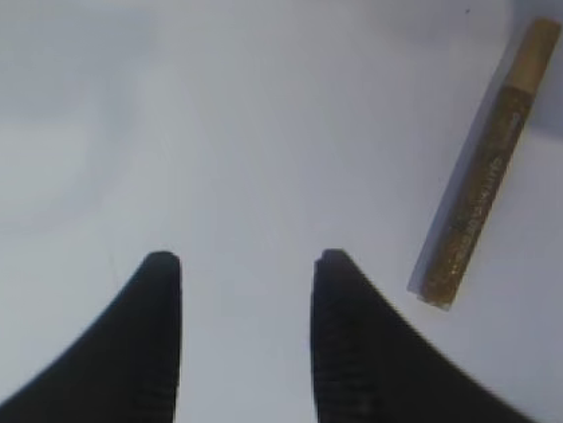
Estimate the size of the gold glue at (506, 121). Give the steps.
Actual size: about 13.0 cm
Opposite edges: (431, 304), (548, 20)
Size in the image = sqrt((548 - 431)^2 + (304 - 20)^2) = 307 px
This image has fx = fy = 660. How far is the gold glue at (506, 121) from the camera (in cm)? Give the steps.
Depth = focal length * actual size / size in the image = 660 * 13.0 / 307 = 27.9 cm
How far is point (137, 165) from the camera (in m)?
0.28
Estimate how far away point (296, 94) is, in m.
0.28
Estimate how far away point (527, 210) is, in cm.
29.3
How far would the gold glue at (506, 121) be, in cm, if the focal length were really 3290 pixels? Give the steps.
Depth = focal length * actual size / size in the image = 3290 * 13.0 / 307 = 139.3 cm
